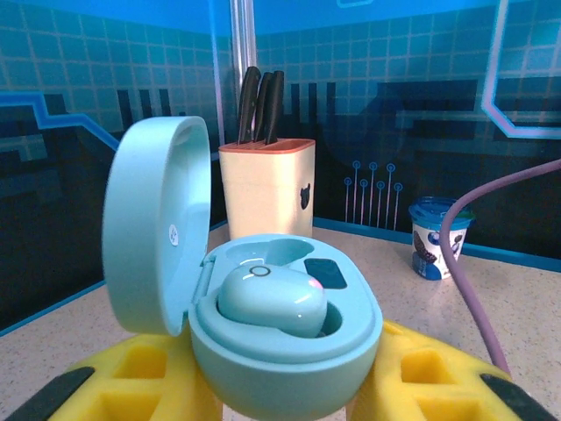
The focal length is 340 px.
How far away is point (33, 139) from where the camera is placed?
46.8 cm

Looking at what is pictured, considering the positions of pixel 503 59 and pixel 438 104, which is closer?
pixel 503 59

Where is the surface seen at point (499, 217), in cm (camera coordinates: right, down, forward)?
(40.3, 1.5, 62.3)

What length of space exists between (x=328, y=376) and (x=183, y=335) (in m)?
0.031

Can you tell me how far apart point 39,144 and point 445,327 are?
23.45 inches

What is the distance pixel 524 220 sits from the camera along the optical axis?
60.3cm

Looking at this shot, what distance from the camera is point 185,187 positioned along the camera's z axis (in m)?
0.092

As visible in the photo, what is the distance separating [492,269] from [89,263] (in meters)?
0.661

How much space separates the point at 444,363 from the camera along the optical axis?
0.064 m

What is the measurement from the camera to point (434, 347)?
68mm

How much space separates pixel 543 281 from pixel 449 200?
0.182m

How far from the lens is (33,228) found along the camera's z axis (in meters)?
0.484

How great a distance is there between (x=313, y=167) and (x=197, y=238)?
0.497 meters

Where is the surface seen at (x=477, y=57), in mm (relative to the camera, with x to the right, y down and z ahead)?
(333, -258, 571)

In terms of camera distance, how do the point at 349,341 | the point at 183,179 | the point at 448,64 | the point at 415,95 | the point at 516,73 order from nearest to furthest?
1. the point at 349,341
2. the point at 183,179
3. the point at 516,73
4. the point at 448,64
5. the point at 415,95

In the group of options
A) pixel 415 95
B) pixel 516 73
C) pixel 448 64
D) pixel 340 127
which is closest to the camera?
pixel 516 73

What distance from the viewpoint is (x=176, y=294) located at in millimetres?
70

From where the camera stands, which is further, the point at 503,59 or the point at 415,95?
the point at 415,95

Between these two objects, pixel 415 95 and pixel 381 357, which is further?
pixel 415 95

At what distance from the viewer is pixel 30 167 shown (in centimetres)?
46.8

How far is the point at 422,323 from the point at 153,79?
58.8 cm

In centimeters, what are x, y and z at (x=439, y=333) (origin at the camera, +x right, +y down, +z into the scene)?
(19.3, 15.0, 41.0)

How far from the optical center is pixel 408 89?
64.0 cm
